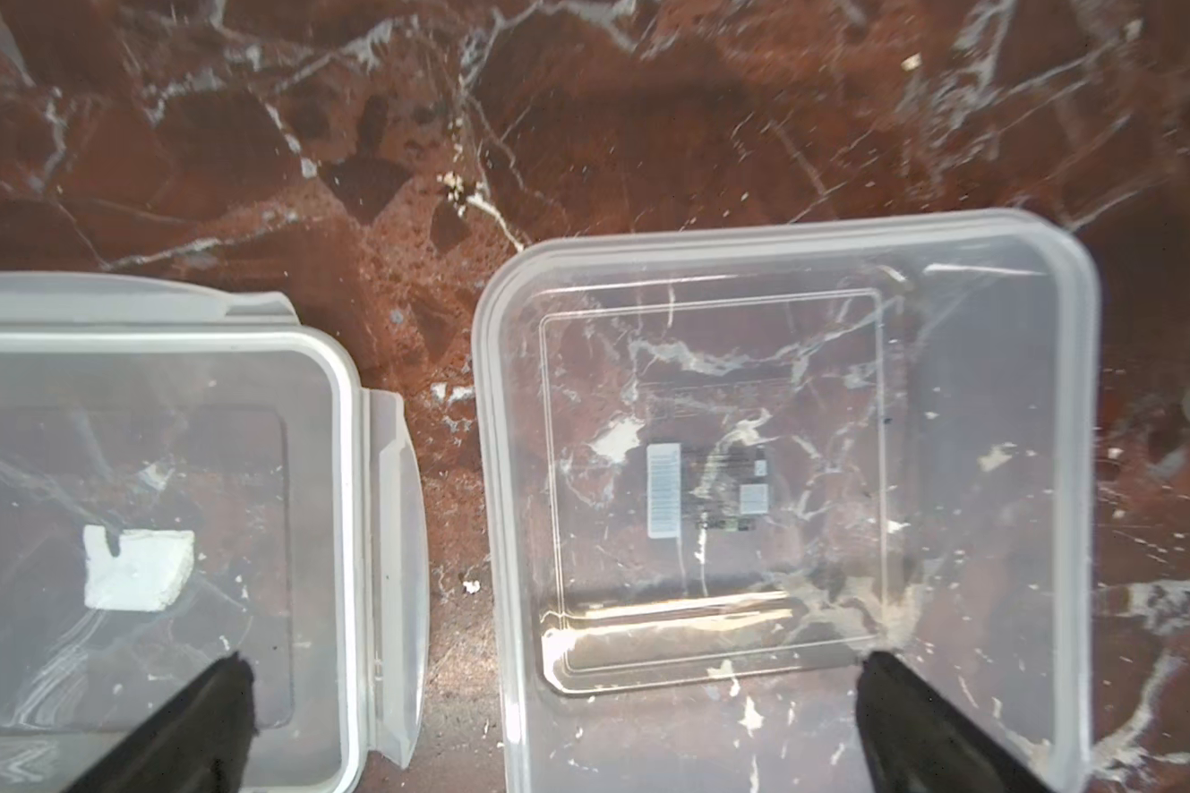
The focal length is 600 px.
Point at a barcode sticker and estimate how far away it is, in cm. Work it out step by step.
Pixel: (664, 453)
Endpoints: (663, 443), (663, 538)
Size in the image = 538 - 443 = 95 px
Actual size ≈ 3.5 cm
Depth = focal length · actual size / size in the image = 600 · 3.5 / 95 = 22.1 cm
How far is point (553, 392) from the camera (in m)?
0.232
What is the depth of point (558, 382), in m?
0.232
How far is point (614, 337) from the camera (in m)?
0.232
